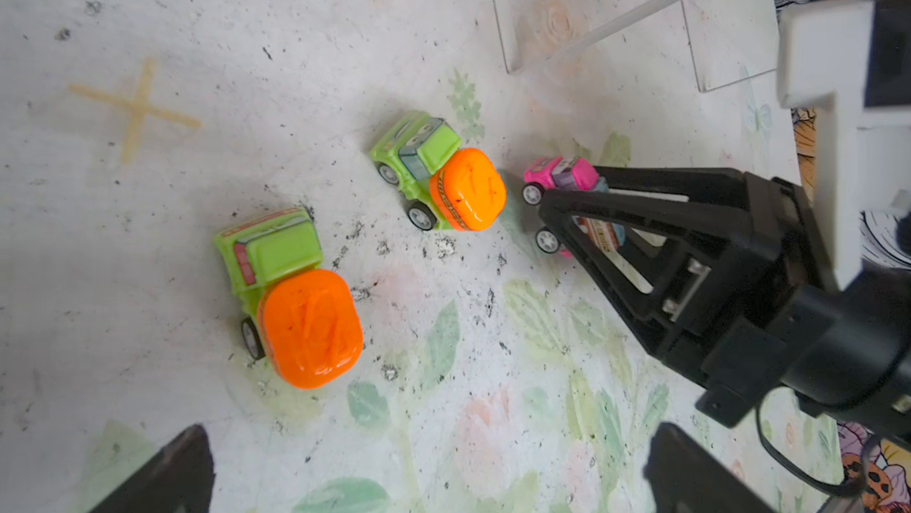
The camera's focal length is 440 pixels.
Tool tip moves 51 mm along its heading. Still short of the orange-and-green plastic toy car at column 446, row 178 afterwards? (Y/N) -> Y
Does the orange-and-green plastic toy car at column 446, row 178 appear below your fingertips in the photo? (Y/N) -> N
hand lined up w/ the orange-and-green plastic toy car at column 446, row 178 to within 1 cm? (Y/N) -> N
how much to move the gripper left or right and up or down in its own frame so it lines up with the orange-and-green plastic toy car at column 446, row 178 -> right 7 mm and up 20 mm
